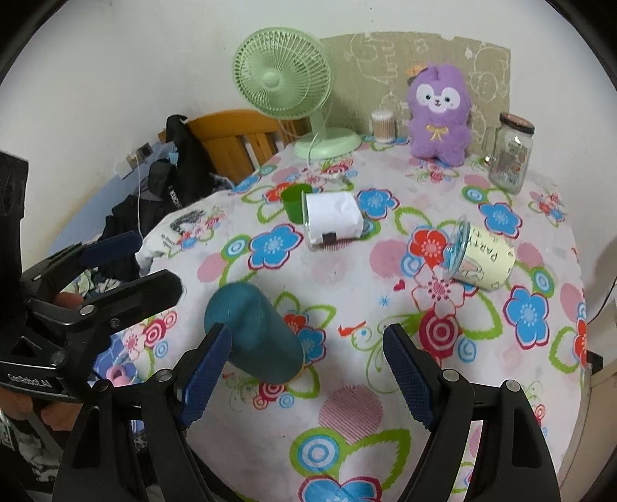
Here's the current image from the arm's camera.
> What's the z-distance of the surface at (286, 229) from the camera, in centimetres? No need to be exact. Number only.
37
> What's the camera depth reading for the surface at (236, 359), in centimetres? No need to be exact. Number only.
15
> What's the length of the vector from the surface at (217, 142) to the surface at (132, 357), in centimetres? No need to be exact. Number only.
87
